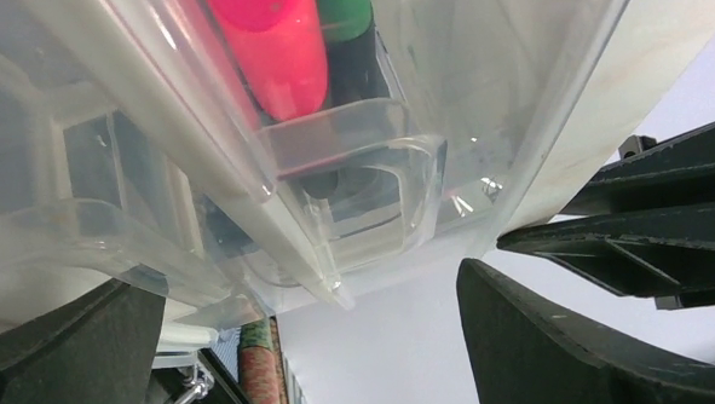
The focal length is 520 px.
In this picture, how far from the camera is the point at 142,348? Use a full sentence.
The point at 142,348 appears at a camera distance of 4.9 in.
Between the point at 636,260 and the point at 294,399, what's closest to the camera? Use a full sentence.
Weighing the point at 636,260 against the point at 294,399 for camera distance, the nearer is the point at 636,260.
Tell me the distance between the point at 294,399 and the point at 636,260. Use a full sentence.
The point at 294,399 and the point at 636,260 sit about 22.7 in from each other.
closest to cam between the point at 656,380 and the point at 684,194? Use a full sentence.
In the comparison between the point at 656,380 and the point at 684,194, the closer to the camera is the point at 656,380.
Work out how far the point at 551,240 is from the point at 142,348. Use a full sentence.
Taking depth into account, the point at 551,240 and the point at 142,348 are 5.7 in apart.
